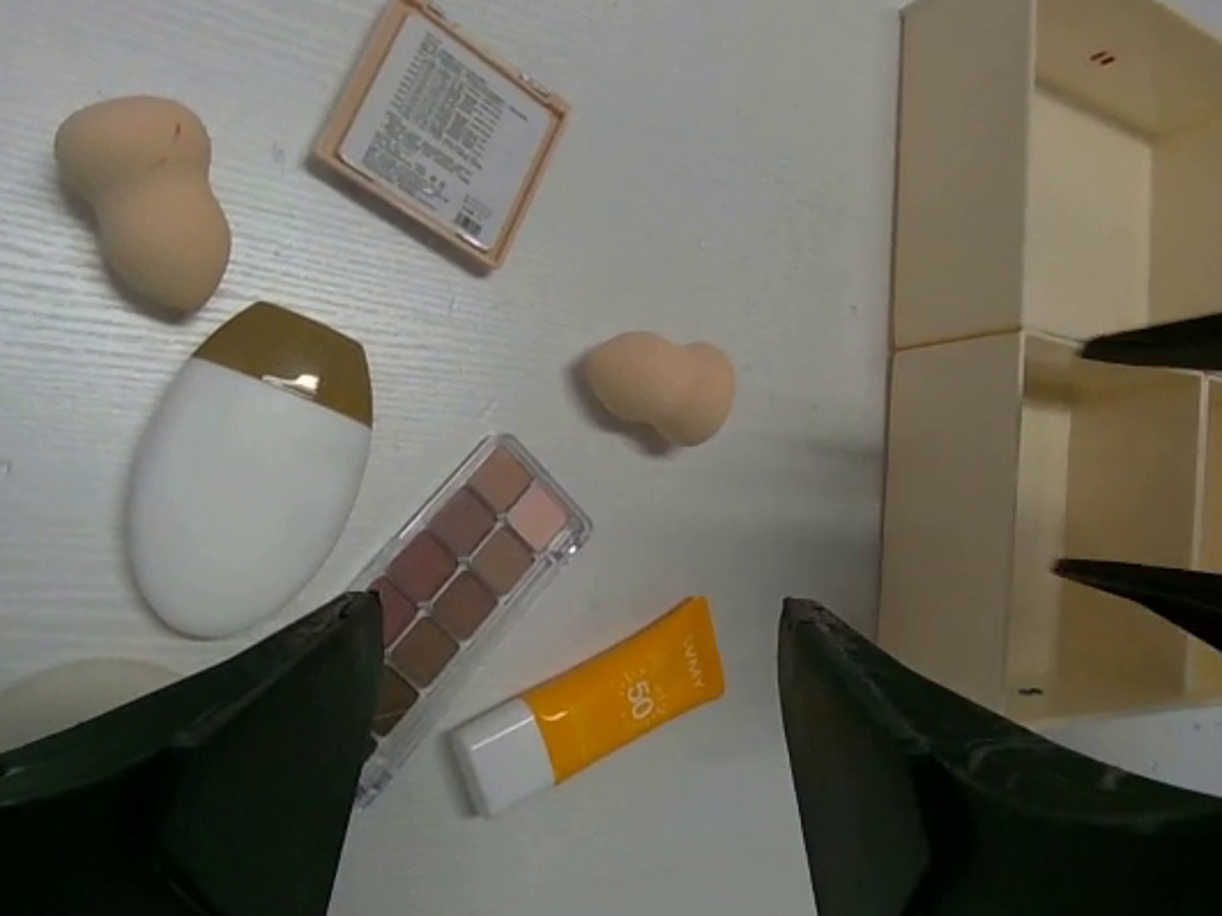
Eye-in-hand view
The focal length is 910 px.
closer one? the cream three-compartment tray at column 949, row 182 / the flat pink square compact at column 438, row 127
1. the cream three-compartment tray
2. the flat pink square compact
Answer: 2
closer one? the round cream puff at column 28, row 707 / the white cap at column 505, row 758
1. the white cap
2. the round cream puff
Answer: 2
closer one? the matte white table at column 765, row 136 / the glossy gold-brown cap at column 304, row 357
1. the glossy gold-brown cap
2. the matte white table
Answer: 1
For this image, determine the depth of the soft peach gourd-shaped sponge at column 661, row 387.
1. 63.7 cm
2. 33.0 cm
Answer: 2
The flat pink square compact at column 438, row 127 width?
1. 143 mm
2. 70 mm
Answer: 2
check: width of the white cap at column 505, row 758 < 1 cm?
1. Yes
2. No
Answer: 2
